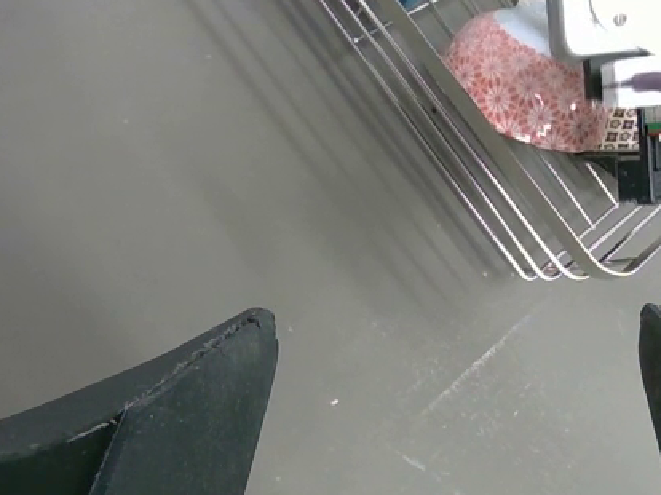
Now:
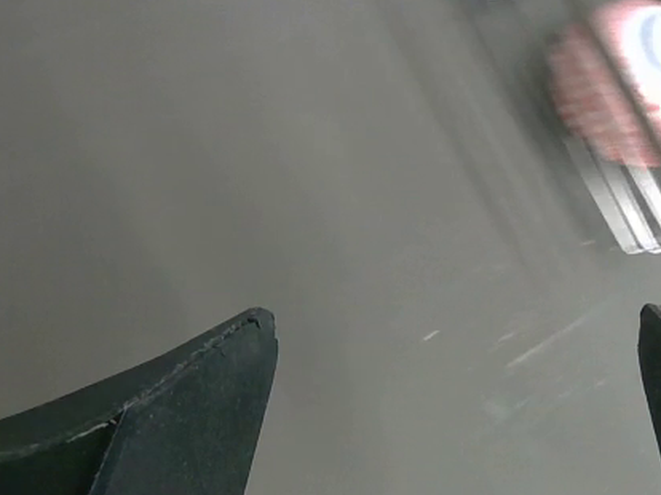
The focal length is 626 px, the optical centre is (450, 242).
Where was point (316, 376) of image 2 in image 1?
hidden
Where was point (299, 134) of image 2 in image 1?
[169, 216]
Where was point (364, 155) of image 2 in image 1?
[243, 226]
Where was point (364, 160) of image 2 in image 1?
[244, 231]
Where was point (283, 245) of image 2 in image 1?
[168, 336]
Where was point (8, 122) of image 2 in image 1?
out of view
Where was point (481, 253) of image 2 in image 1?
[379, 305]
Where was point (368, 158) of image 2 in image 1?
[247, 229]
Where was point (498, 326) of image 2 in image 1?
[406, 376]
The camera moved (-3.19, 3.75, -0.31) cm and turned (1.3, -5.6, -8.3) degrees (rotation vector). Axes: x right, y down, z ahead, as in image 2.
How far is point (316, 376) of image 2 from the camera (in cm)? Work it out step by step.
In image 1: hidden, so can't triangulate
Depth ≈ 34.6 cm
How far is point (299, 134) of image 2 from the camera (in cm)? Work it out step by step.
In image 1: (169, 216)
Lens distortion: small
With the camera's turn undone = (169, 216) rotated by (-1.3, 5.6, 8.3) degrees = (245, 196)
Disparity in y = 196 - 134 = 62 px
Pixels from centre = 196 - 242 = -46 px
Depth = (focal length × move down - pixels from centre × move ahead) / disparity = (626 × 3.75 - (-46) × (-0.31)) / 62 = (2347.5 - 14.26) / 62 = 2333.24 / 62 = 37.6 cm
